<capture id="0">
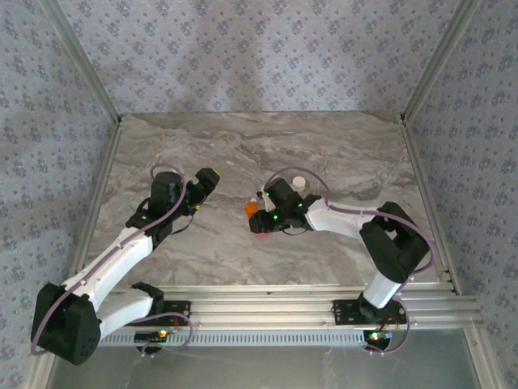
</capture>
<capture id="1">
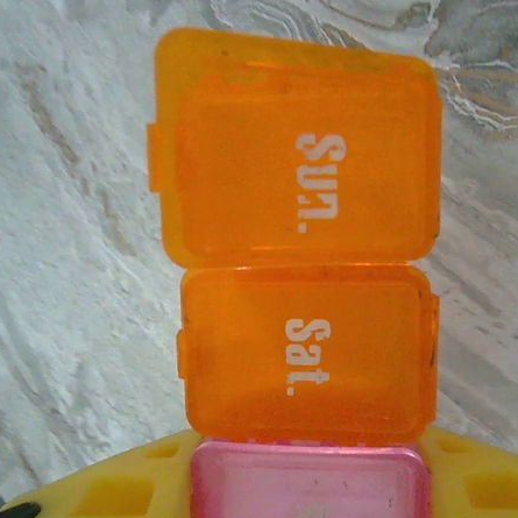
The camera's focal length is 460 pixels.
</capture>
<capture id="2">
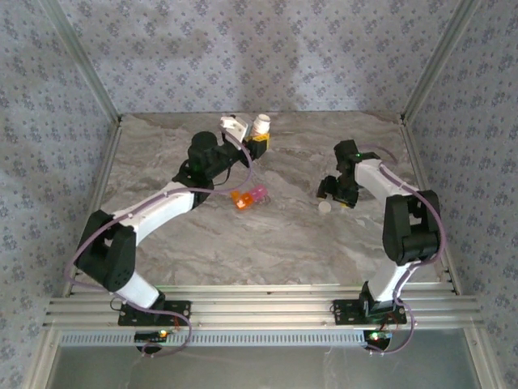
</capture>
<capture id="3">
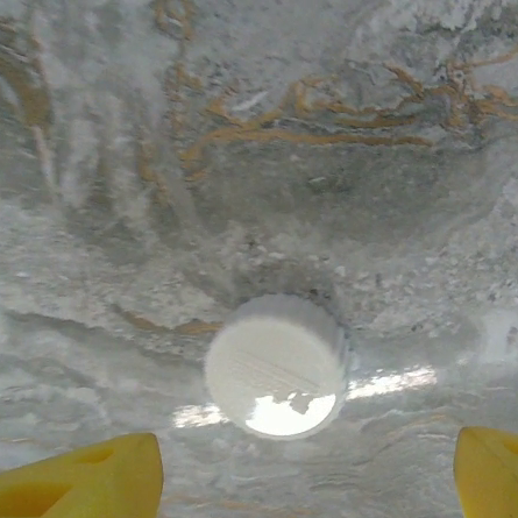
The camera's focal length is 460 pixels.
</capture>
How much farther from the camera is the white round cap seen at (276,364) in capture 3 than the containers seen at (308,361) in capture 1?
6 cm

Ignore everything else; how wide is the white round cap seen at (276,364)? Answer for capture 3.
4 cm

